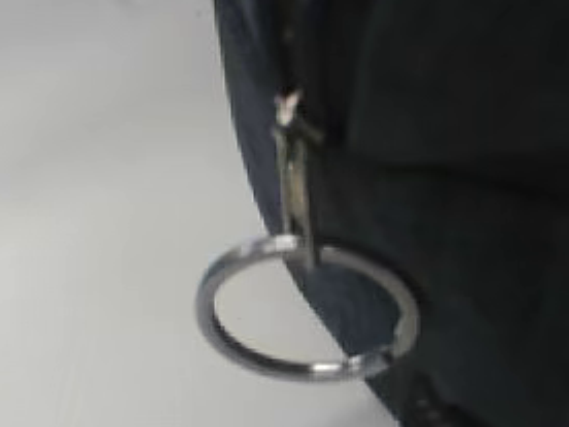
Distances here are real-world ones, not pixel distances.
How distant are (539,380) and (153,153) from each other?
150 millimetres

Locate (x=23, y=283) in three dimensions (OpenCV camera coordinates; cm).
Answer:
(-6.1, 1.6, 23.3)

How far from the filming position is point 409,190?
117mm

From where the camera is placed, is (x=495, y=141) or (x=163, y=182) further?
(x=163, y=182)

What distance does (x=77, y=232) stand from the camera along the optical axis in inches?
9.52

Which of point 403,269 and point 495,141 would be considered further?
point 403,269

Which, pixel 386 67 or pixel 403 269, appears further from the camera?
pixel 403 269

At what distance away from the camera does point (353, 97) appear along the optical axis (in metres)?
0.11

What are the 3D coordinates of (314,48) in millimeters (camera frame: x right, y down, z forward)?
(3, -17, 104)

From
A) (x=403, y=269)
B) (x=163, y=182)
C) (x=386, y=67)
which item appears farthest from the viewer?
(x=163, y=182)

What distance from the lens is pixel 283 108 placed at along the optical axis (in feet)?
0.37

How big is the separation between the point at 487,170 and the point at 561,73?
18mm

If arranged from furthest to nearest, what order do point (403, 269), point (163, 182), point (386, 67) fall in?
point (163, 182)
point (403, 269)
point (386, 67)

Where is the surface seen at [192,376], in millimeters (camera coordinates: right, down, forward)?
(-19, 34, 210)

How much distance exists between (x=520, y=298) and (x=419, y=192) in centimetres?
1.6

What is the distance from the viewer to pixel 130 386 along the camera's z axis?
21.0cm

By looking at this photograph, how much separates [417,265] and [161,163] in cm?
13.8

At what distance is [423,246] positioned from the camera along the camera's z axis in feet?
0.40

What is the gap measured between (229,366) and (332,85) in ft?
0.37

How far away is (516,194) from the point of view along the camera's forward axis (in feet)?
0.35

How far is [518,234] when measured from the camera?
4.37 inches

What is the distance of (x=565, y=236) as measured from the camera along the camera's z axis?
0.11 meters

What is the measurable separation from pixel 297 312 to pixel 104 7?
13.2 centimetres
